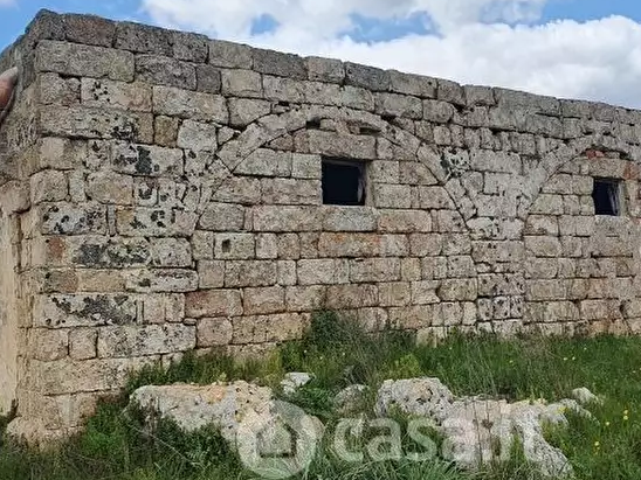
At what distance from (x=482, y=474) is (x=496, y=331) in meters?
4.09

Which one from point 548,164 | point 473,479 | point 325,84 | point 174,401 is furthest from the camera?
point 548,164

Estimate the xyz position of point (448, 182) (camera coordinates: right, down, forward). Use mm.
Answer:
(1471, -659, 8754)

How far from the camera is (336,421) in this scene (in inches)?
239

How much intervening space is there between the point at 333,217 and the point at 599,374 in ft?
10.2

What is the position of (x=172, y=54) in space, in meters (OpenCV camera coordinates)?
(-1.37, -1.73, 7.33)

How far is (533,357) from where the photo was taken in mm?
7787

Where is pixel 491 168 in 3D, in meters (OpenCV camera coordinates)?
(2.05, -0.86, 9.09)

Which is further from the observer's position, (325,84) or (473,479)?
(325,84)

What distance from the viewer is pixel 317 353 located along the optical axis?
295 inches

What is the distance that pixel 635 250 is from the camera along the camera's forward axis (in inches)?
400

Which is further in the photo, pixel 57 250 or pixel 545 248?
pixel 545 248

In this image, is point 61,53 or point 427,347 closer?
point 61,53

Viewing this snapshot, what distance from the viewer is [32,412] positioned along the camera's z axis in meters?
6.64

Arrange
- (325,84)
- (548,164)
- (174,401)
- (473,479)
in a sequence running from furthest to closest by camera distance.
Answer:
(548,164) > (325,84) > (174,401) > (473,479)

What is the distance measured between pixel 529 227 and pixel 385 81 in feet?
8.58

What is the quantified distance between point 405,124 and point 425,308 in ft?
6.79

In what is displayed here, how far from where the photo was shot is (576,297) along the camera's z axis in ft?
31.5

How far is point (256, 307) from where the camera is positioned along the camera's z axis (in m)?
7.53

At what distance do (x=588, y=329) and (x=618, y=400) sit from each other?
122 inches

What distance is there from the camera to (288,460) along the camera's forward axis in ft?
18.0

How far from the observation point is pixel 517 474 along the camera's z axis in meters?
4.87

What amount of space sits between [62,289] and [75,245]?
1.24 feet
